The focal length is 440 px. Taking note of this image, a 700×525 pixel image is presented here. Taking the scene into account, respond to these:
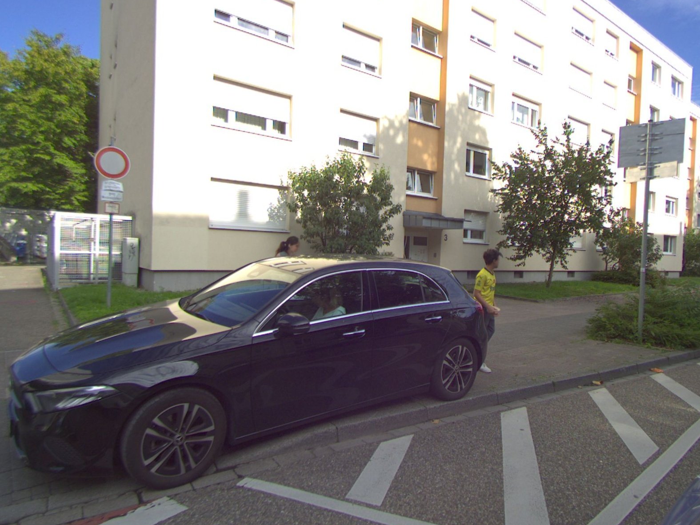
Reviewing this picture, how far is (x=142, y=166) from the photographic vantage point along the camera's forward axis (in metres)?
12.8

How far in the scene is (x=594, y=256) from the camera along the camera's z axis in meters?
25.0

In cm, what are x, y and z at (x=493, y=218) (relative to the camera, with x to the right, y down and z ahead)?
(640, -191, 1955)

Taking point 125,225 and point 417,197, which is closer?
point 125,225

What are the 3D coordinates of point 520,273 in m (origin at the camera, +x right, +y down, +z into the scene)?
(8.35, 0.50, 21.47)

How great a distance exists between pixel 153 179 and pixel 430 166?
10.5 meters

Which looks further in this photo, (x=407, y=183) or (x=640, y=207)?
(x=640, y=207)

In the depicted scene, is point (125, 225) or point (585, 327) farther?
point (125, 225)

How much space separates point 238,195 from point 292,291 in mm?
10037

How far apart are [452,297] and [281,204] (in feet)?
33.0

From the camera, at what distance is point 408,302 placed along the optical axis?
4132mm

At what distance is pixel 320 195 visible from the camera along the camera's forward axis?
11965mm

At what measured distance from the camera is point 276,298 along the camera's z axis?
3464 millimetres

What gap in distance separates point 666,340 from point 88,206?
82.1 feet

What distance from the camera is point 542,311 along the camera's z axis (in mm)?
11621

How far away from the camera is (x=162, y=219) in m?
11.6

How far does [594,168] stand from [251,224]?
40.9ft

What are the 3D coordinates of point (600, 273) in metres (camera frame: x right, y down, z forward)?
(13.84, 0.57, 24.13)

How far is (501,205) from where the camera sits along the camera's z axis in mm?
19831

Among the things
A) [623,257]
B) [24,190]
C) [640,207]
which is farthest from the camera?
[640,207]

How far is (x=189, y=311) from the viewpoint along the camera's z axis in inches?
149

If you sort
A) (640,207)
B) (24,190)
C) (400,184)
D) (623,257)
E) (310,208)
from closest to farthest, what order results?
(310,208), (400,184), (24,190), (623,257), (640,207)

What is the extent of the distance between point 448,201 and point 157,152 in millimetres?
11029
